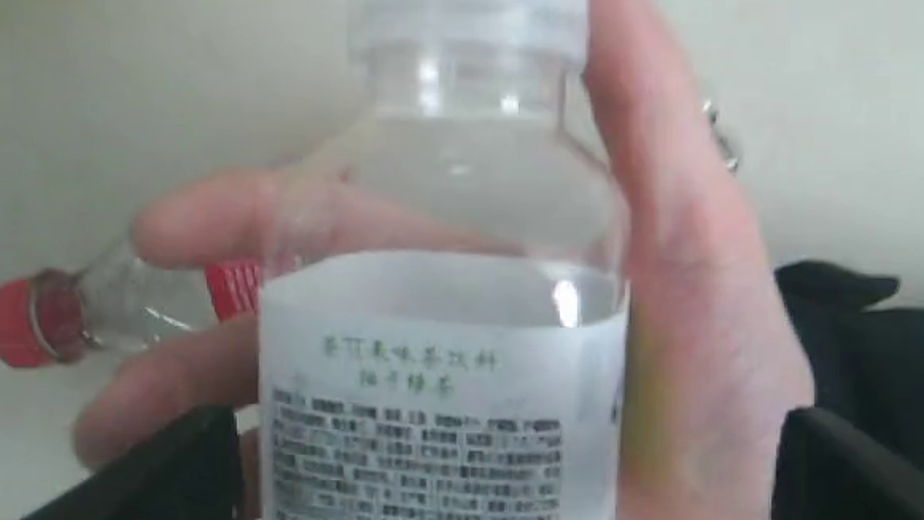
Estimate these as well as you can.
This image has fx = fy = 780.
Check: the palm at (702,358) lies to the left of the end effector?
No.
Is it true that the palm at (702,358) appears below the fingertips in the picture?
No.
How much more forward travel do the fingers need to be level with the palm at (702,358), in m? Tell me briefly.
The palm at (702,358) is 0.023 metres ahead.
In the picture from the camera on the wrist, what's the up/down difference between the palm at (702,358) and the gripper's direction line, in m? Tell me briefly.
0.006 metres up.
